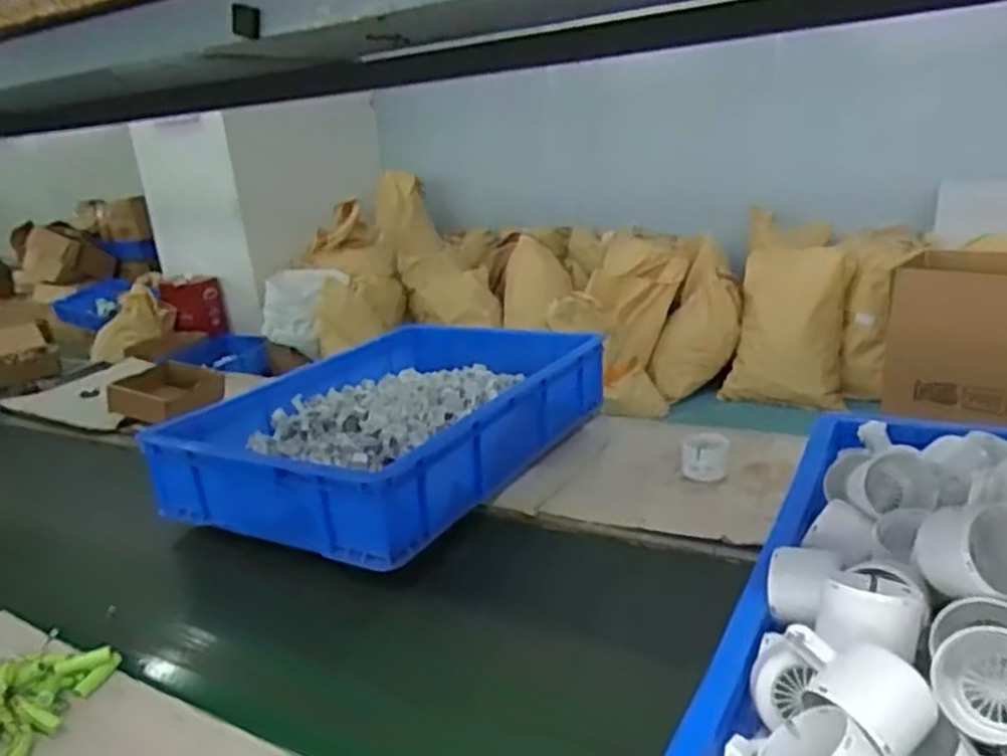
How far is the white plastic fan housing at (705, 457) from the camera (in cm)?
105.2
